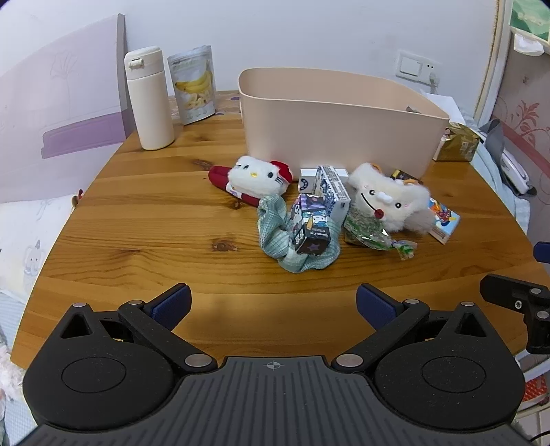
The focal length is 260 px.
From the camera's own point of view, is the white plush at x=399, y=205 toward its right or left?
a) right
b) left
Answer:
a
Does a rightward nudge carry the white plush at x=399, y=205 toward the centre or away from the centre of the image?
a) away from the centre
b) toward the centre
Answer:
a
